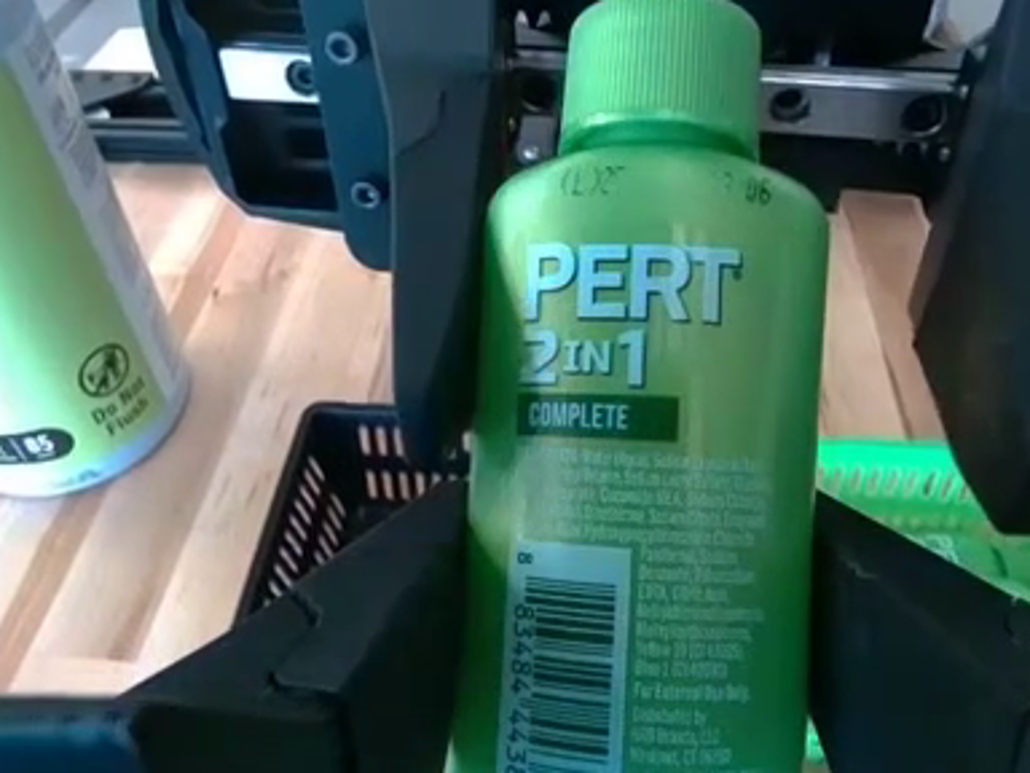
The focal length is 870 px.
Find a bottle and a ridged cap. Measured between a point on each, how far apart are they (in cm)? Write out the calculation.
Bottle: at (631, 707), depth ≈ 8.3 cm
Ridged cap: at (666, 41), depth ≈ 9.6 cm
Gap across the image ≈ 6.9 cm
Depth gap = 9.6 - 8.3 = 1.3 cm
Straight-line distance = √(gap across the image² + depth gap²) = √(6.9² + 1.3²) = 7.0 cm
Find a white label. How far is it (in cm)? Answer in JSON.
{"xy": [567, 618], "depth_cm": 8.5}
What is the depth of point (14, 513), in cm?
37.9
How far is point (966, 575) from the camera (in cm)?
7.9
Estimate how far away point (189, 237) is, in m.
0.514
